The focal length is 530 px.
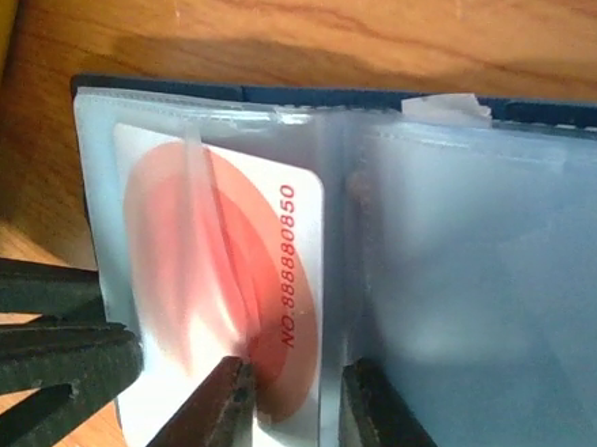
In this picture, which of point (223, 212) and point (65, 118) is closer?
point (223, 212)

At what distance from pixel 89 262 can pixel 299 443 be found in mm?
87

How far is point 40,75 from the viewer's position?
0.456 ft

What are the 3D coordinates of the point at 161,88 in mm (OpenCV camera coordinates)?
(-29, -28, 110)

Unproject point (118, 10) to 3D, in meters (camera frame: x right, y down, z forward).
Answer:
(-0.039, -0.047, 0.113)

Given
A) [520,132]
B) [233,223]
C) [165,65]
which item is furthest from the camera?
[165,65]

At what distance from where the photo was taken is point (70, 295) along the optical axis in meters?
0.131

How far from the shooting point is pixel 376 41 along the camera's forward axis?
0.080 m

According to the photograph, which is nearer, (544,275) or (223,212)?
(544,275)

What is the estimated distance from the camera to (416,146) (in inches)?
2.81

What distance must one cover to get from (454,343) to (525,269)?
16mm

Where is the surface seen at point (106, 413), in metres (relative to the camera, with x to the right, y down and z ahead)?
(-0.060, 0.060, 0.169)

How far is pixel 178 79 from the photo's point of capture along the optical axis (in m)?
0.108

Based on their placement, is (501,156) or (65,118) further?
(65,118)

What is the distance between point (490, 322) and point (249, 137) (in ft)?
0.144

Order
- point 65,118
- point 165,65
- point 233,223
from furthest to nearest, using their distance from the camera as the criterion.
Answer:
point 65,118
point 165,65
point 233,223

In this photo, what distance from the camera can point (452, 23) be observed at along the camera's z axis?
7.3cm

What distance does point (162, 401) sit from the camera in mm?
123

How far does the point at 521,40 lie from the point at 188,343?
0.263 ft

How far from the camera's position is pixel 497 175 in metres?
0.067

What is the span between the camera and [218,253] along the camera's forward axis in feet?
0.301

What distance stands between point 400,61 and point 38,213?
12.7cm

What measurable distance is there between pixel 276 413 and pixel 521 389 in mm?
41
